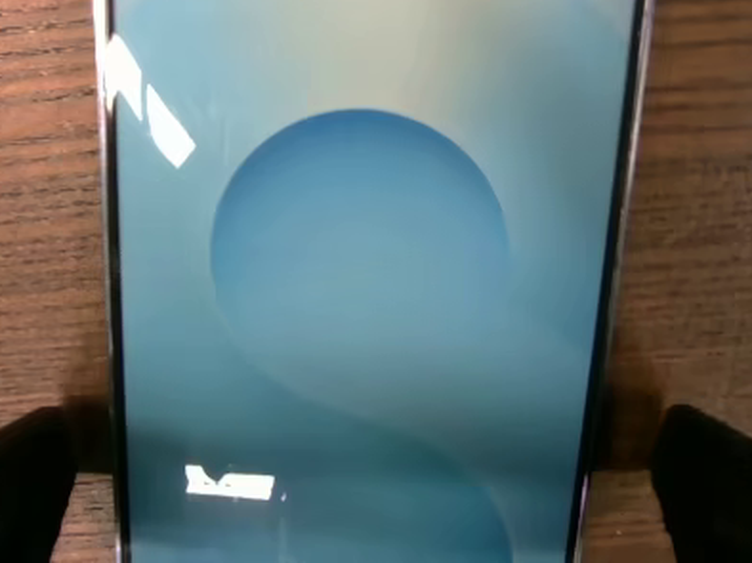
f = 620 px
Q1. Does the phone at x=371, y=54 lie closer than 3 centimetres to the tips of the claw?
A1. nope

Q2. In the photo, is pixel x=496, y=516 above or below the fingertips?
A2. below

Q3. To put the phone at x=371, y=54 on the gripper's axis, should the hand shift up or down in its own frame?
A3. up

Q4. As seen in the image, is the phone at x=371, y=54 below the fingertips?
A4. nope

